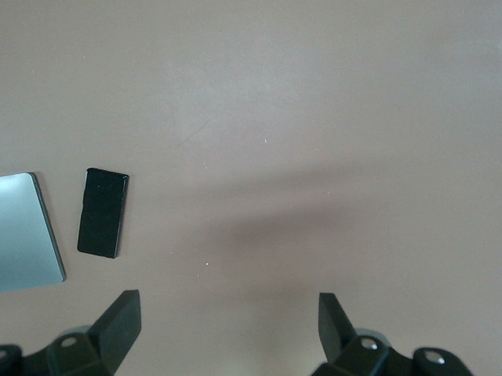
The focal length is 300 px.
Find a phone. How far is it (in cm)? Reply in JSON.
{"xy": [105, 192], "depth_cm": 52.8}
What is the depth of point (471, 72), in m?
0.505
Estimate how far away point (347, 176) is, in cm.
53.8
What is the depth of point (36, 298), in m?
0.577
